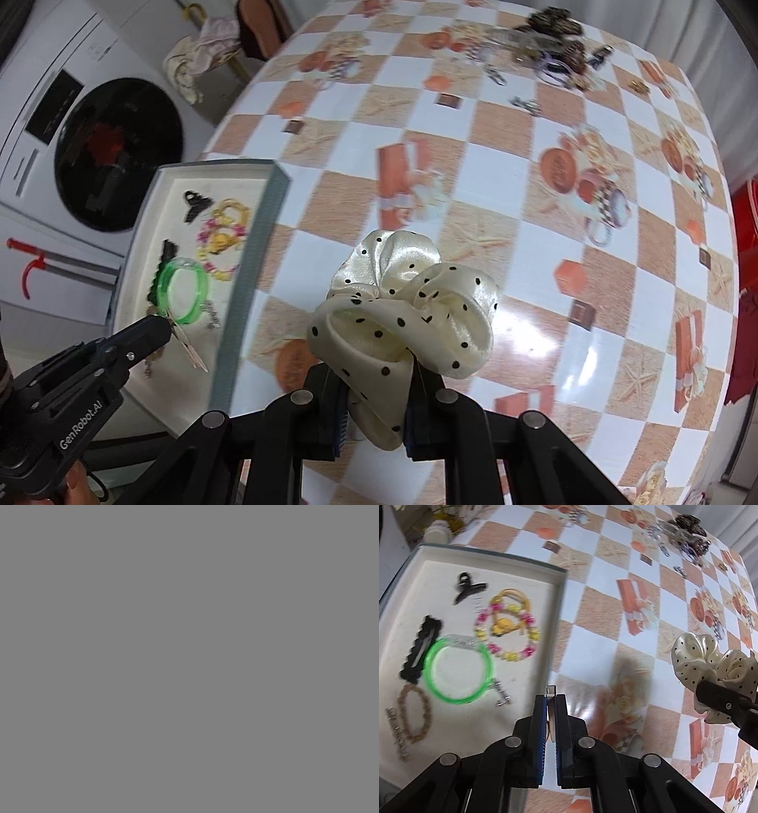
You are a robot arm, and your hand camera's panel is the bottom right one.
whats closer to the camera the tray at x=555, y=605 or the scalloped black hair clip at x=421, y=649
The scalloped black hair clip

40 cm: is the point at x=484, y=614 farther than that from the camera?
No

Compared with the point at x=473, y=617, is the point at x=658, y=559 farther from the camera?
Yes

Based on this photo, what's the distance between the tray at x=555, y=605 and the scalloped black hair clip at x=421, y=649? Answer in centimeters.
17.5 cm

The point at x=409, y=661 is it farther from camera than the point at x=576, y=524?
No

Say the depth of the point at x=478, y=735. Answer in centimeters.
19.9 cm

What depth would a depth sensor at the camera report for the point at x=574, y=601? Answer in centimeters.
27.8 cm

